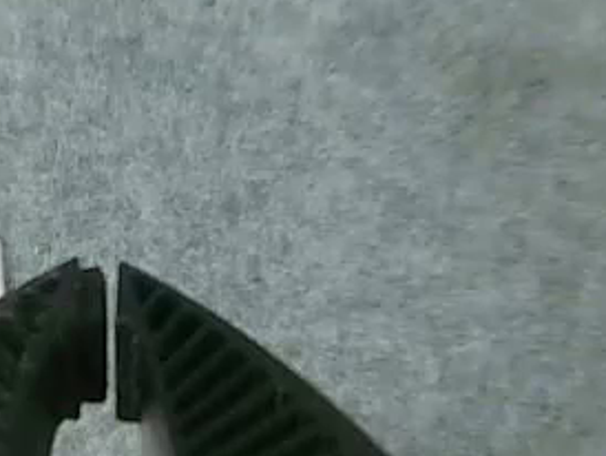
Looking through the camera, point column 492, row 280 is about 26.9 cm away.
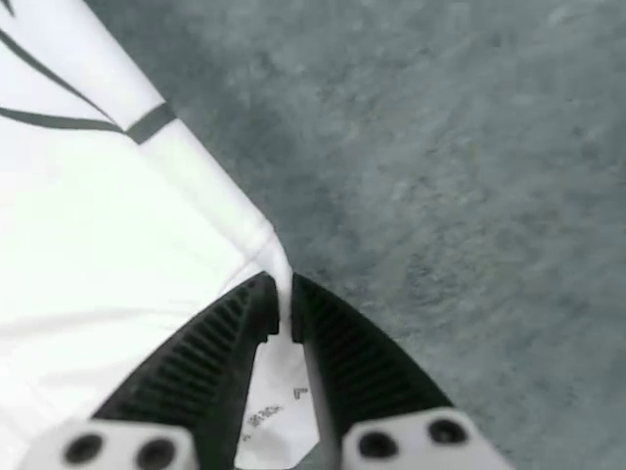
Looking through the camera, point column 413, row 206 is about 15.0 cm away.
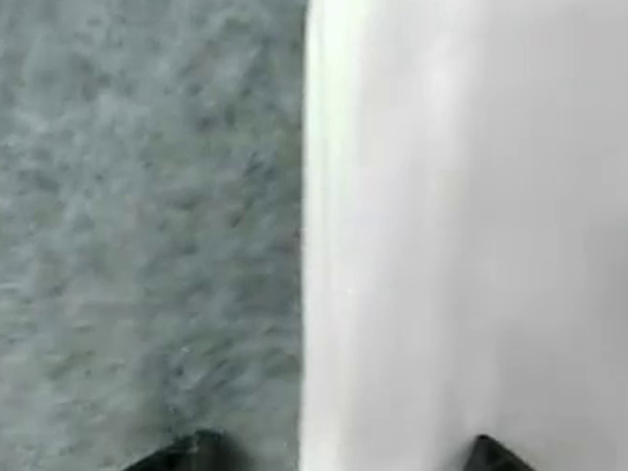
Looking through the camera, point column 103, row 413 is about 10.6 cm away.
